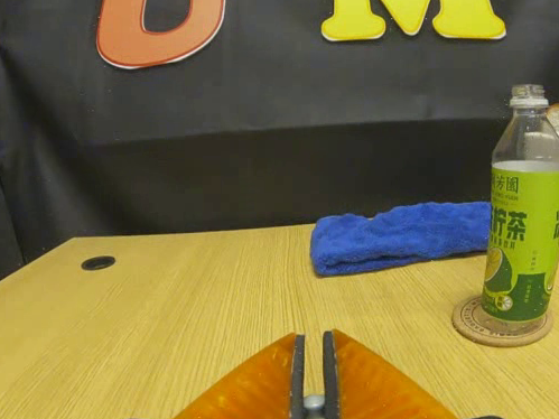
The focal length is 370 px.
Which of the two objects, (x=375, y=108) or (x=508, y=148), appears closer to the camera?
(x=508, y=148)

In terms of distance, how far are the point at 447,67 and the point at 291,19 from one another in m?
0.285

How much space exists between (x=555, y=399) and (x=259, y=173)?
53.1 cm

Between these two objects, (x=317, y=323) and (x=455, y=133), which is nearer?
(x=317, y=323)

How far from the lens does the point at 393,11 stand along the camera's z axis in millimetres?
508

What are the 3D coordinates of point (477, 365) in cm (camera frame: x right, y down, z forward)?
(13.4, 12.6, 19.9)

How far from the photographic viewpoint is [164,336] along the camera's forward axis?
28.2 centimetres

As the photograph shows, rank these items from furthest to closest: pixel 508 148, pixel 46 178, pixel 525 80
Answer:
pixel 46 178
pixel 525 80
pixel 508 148

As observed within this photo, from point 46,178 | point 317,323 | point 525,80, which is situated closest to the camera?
point 317,323

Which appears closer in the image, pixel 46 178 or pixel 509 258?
pixel 509 258

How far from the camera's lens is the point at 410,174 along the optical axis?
56.3 cm

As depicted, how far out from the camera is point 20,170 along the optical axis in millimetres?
616

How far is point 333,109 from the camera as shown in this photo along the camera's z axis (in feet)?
1.809

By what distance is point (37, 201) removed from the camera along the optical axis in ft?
2.092

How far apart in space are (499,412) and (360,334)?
0.448ft

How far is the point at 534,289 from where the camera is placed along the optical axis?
0.663 ft

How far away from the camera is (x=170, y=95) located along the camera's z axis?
57.8 centimetres

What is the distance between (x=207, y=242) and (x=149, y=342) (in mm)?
291

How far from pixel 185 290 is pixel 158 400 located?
0.611 feet

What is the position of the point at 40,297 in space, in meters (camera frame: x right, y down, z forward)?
(-0.290, 0.123, 0.352)

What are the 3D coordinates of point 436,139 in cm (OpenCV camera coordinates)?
(25.8, -13.0, 54.0)

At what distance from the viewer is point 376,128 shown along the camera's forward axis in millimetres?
546
